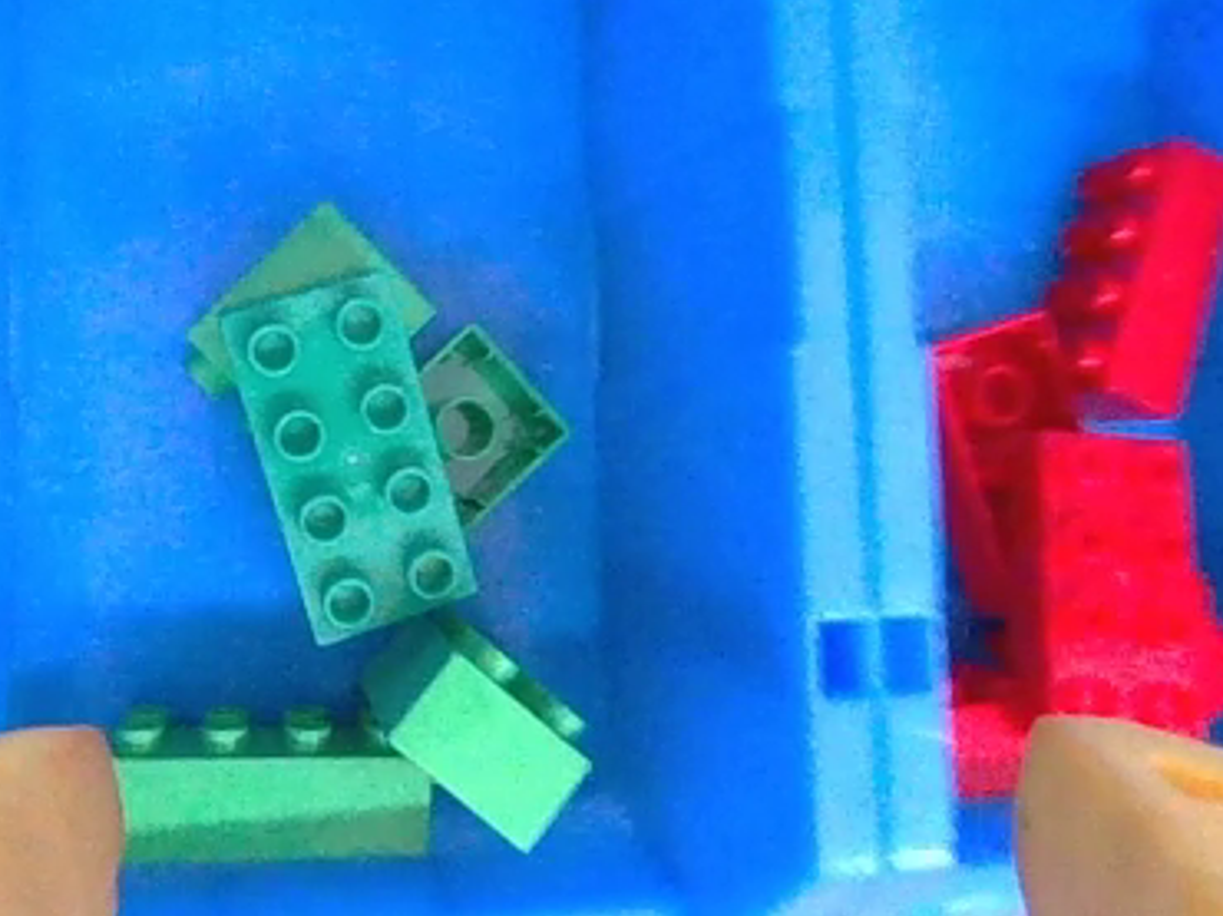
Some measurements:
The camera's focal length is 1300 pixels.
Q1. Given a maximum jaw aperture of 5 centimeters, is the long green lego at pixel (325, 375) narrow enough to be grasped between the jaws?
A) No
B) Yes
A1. B) Yes

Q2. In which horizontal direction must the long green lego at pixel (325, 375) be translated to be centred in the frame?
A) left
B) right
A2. B) right

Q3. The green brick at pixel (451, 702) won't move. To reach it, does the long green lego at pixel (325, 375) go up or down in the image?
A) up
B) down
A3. B) down

